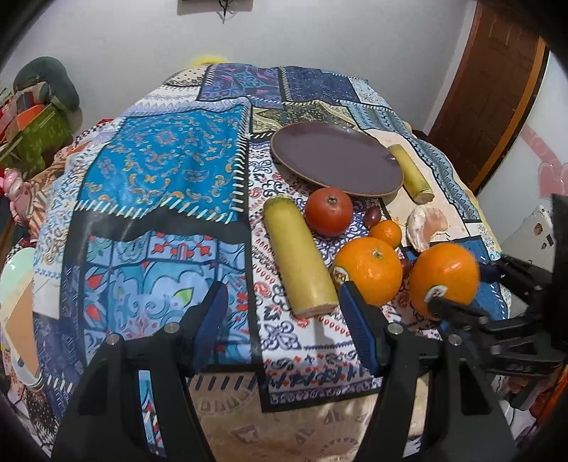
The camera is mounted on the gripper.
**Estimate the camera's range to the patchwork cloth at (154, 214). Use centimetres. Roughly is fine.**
19

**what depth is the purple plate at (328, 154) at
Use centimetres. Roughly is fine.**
30

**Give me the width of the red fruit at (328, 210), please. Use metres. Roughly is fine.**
0.05

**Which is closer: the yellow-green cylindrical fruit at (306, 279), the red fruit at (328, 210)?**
yellow-green cylindrical fruit

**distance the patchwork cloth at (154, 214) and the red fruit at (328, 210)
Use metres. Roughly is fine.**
0.17

